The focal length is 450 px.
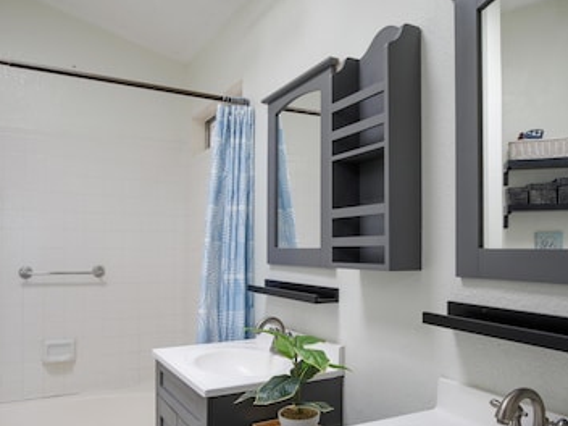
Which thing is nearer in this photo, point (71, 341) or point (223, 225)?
point (223, 225)

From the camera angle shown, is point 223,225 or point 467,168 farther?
point 223,225

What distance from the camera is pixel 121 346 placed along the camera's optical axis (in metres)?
2.97

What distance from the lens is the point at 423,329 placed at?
128 cm

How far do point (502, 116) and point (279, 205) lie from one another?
108 centimetres

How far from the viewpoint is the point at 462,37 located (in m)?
1.17

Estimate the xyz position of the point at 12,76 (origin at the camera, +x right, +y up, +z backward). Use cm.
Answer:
(-162, 80, -282)

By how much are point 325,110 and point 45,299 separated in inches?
86.1

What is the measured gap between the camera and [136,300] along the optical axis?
10.0 feet

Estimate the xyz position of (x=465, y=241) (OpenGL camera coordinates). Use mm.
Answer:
(459, -74, -1130)

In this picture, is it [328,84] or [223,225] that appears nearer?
[328,84]

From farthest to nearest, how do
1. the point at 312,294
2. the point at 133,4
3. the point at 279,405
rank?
the point at 133,4, the point at 312,294, the point at 279,405

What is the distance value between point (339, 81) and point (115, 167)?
6.56ft

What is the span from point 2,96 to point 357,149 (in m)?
2.37

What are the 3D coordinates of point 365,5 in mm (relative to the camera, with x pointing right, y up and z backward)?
(282, 704, -1596)

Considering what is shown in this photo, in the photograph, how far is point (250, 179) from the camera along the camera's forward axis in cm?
226

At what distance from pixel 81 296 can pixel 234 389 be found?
6.32ft

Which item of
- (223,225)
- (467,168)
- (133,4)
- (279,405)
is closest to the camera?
(467,168)

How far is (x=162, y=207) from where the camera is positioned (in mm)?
3200

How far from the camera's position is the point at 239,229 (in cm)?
221

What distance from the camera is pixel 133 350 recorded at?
9.86ft

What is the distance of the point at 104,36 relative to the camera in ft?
10.3

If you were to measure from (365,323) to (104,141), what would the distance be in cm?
228
